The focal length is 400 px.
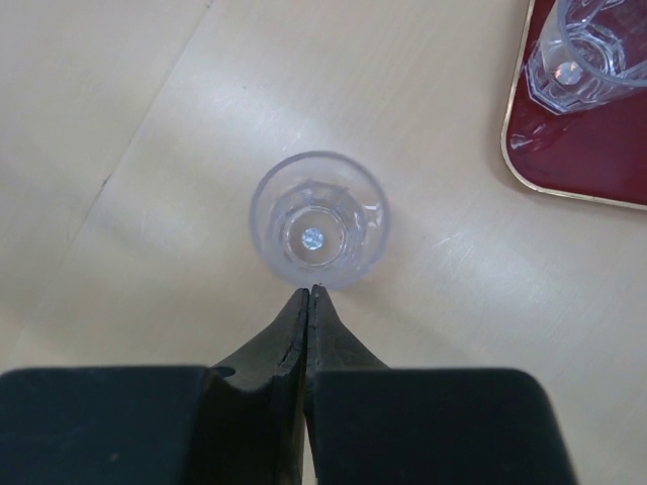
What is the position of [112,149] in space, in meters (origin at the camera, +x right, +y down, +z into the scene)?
(-0.149, -0.068, 0.278)

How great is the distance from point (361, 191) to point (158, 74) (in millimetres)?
161

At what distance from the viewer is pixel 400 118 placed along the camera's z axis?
243mm

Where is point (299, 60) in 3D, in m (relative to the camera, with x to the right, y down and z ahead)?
(-0.016, -0.118, 0.253)

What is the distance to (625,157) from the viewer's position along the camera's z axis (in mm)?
219

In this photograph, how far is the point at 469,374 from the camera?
0.109ft

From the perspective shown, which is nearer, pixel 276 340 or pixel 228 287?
pixel 276 340

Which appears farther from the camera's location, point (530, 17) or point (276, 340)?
point (530, 17)

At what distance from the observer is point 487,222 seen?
0.775ft

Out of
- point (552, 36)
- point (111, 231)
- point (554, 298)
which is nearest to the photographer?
point (552, 36)

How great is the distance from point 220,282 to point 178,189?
7.0 centimetres

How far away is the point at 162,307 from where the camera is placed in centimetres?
27.6

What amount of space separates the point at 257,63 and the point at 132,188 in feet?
0.40

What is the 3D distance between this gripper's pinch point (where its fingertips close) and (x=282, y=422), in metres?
0.10

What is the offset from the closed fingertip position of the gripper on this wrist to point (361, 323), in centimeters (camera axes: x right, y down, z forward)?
(2.8, 3.0, 10.3)

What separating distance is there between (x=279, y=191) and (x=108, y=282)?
0.14m

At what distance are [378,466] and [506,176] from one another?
236mm

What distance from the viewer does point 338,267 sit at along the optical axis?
0.25 metres

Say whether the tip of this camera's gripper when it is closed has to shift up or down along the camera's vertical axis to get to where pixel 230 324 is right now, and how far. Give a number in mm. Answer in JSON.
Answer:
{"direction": "down", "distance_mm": 34}

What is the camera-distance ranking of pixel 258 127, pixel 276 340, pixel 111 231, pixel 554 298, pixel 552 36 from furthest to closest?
pixel 111 231 → pixel 258 127 → pixel 554 298 → pixel 552 36 → pixel 276 340

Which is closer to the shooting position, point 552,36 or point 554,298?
point 552,36

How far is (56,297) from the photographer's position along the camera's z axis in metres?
0.29

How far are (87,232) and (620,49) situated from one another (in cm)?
35.1

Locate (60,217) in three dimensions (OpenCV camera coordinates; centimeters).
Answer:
(-19.3, -2.0, 28.8)

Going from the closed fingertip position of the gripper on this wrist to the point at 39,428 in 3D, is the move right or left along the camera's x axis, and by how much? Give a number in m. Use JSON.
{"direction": "left", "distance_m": 0.017}

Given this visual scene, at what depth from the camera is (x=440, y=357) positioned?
244 mm

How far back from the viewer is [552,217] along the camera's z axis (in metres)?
0.23
